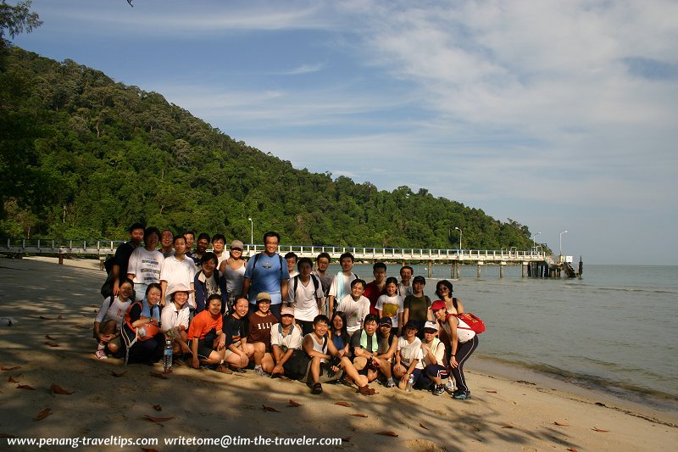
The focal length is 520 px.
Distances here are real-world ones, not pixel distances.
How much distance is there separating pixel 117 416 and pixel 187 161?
7618 cm

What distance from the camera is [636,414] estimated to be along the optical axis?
7.90 meters

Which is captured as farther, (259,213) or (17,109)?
(259,213)

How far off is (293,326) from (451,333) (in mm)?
2056

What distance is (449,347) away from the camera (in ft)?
22.6

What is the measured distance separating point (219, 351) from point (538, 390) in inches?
229

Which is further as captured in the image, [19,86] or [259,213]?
[259,213]

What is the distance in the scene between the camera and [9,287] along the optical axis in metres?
12.3

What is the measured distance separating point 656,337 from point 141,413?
17.5 metres

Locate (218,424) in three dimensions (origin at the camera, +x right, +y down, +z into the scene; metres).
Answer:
(-1.06, 1.74, 4.53)

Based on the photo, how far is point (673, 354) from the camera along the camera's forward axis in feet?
45.1

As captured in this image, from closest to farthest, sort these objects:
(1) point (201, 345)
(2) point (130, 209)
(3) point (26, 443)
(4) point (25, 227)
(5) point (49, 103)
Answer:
(3) point (26, 443) < (1) point (201, 345) < (4) point (25, 227) < (2) point (130, 209) < (5) point (49, 103)

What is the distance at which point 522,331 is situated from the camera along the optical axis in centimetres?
1728

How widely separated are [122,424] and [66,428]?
41cm

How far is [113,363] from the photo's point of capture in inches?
229

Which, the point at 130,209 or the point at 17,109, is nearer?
the point at 17,109

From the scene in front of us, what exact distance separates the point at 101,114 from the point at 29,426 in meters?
78.6

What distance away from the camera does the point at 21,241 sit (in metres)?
32.9

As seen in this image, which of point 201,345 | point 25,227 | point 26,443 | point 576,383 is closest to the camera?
point 26,443

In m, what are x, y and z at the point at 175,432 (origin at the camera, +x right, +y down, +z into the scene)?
(-1.33, 1.68, 4.21)

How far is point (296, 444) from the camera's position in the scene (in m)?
4.38

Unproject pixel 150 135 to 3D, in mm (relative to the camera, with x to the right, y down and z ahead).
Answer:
(-29085, -13987, 79750)

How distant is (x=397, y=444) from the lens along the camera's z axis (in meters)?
4.73
